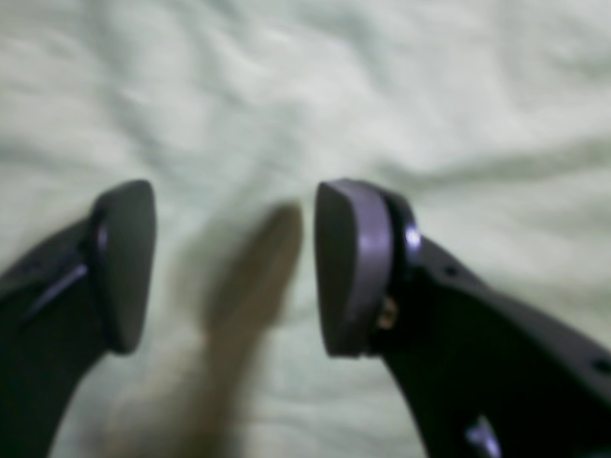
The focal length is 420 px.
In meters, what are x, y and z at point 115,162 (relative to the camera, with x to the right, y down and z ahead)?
(-0.056, -0.020, 0.116)

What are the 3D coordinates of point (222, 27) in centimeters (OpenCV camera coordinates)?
(-2.5, -6.0, 12.1)

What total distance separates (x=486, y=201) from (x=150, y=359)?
0.14m

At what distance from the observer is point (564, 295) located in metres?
0.19

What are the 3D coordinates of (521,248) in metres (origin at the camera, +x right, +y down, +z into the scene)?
(0.083, 0.008, 0.176)

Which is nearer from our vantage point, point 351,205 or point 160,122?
point 351,205

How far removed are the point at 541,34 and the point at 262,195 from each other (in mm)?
117

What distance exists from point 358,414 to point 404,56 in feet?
0.41

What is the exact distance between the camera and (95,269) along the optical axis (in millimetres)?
77

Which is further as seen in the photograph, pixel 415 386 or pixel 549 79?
pixel 549 79

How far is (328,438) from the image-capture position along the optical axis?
0.15 meters

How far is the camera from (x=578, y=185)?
0.18 metres

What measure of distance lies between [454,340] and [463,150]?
98 millimetres

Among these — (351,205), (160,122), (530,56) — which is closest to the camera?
(351,205)

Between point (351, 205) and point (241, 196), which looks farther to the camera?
point (241, 196)

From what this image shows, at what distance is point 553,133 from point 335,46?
0.09 metres

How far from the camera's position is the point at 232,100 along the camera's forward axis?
126mm

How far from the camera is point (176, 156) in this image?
0.12 metres

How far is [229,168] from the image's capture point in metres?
0.13

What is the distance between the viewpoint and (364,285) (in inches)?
3.39

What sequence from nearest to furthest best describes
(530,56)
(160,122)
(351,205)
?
(351,205)
(160,122)
(530,56)

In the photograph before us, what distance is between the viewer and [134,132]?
0.12m

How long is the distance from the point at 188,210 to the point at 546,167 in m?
0.14
